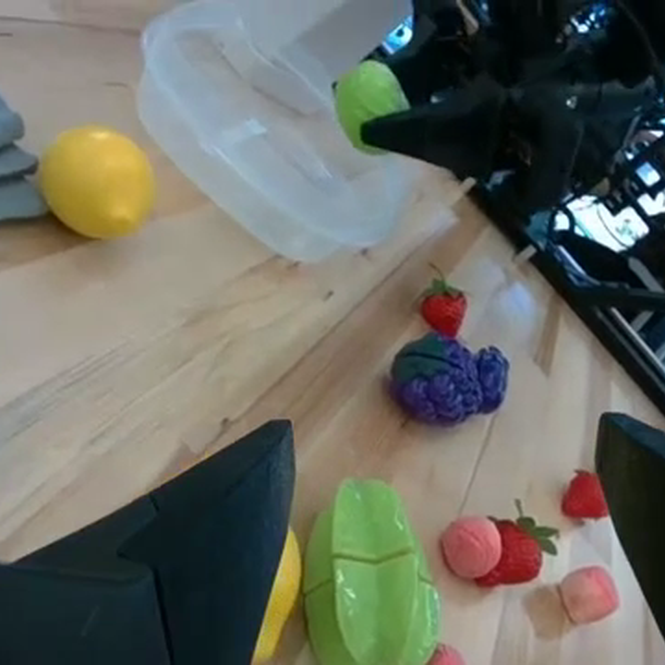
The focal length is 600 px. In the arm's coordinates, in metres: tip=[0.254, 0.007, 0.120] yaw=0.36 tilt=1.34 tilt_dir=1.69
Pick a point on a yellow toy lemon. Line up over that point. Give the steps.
Yellow toy lemon: at (96, 181)
Going straight down, the gripper lands at: (98, 664)
Offset right in the image ~ -0.078 m
Offset up in the image ~ 0.146 m
Image right, in the arm's axes = (cos(yaw), sin(yaw)) = (cos(0.36), sin(0.36)) = (0.936, 0.352)
Image up, in the arm's axes = (-sin(yaw), cos(yaw)) = (-0.352, 0.936)
Move = offset right * image right + offset up * image up = -0.078 * (0.936, 0.352) + 0.146 * (-0.352, 0.936) = (-0.124, 0.109) m
New position = tip + move = (0.254, 0.007) + (-0.124, 0.109) = (0.130, 0.116) m
Distance to move = sqrt((-0.124)**2 + 0.109**2) = 0.165 m
Lined up to begin with (within 0.02 m)? 0.165 >= 0.02, so no
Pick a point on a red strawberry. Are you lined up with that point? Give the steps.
Red strawberry: at (586, 507)
Going straight down, the gripper lands at: (98, 664)
Offset right in the image ~ 0.286 m
Offset up in the image ~ 0.181 m
Image right, in the arm's axes = (cos(yaw), sin(yaw)) = (cos(0.36), sin(0.36)) = (0.936, 0.352)
Image up, in the arm's axes = (-sin(yaw), cos(yaw)) = (-0.352, 0.936)
Move = offset right * image right + offset up * image up = 0.286 * (0.936, 0.352) + 0.181 * (-0.352, 0.936) = (0.204, 0.270) m
New position = tip + move = (0.254, 0.007) + (0.204, 0.270) = (0.458, 0.277) m
Distance to move = sqrt(0.204**2 + 0.270**2) = 0.338 m
Lined up (within 0.02 m)? 0.338 >= 0.02, so no
